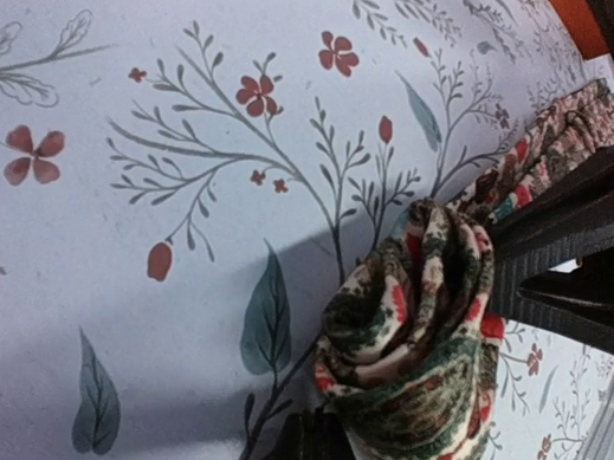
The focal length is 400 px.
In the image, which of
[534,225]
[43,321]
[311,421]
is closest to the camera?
[43,321]

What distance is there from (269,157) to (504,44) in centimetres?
18.0

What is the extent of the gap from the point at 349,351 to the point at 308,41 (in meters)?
0.089

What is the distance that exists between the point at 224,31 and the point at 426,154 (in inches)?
3.18

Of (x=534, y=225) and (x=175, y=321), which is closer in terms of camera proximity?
(x=175, y=321)

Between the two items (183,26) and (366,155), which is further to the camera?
(366,155)

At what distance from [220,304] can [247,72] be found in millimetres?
60

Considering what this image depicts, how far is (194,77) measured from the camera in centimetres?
9.3

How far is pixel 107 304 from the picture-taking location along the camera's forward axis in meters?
0.076

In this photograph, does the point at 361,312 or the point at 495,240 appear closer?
the point at 361,312

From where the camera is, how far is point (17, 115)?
2.68 inches

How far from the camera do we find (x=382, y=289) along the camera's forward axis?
9.5 centimetres

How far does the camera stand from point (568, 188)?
121mm

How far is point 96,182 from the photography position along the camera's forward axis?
0.077m

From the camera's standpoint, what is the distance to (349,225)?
0.114m

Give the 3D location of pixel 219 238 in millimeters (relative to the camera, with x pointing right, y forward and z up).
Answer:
(-20, 92, -2)

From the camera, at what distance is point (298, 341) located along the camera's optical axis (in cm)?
10.1

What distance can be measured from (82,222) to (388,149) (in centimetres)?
9.3

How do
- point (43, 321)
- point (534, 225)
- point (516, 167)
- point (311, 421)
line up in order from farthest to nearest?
1. point (516, 167)
2. point (534, 225)
3. point (311, 421)
4. point (43, 321)

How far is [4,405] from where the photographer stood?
60 mm

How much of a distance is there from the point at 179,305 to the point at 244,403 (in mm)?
29

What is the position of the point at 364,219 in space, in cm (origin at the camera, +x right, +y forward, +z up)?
(1.7, 11.8, 0.3)

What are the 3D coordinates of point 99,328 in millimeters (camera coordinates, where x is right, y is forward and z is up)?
(-43, 74, -20)
